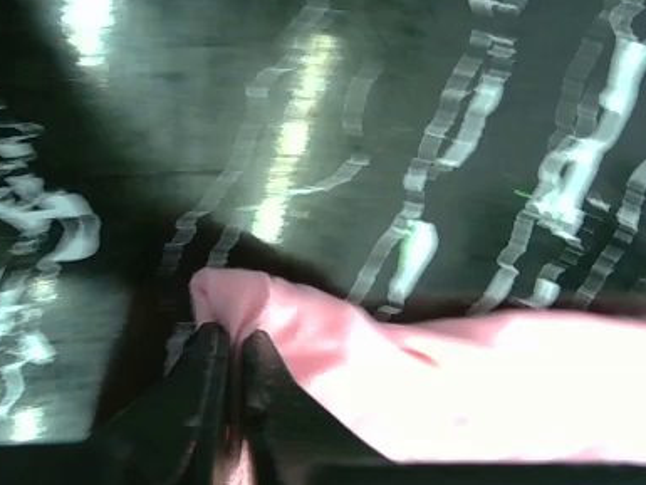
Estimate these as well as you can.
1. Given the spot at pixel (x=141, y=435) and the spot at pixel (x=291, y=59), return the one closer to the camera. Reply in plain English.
It looks like the spot at pixel (x=141, y=435) is nearer.
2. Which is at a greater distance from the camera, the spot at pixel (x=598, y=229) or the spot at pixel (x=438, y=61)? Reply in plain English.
The spot at pixel (x=598, y=229), by depth.
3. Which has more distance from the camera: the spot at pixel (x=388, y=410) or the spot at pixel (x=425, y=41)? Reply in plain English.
The spot at pixel (x=388, y=410) lies farther out.
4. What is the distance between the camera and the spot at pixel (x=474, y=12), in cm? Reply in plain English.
15.7 cm.
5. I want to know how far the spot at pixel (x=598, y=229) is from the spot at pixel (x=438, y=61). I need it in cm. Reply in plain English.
10.5 cm
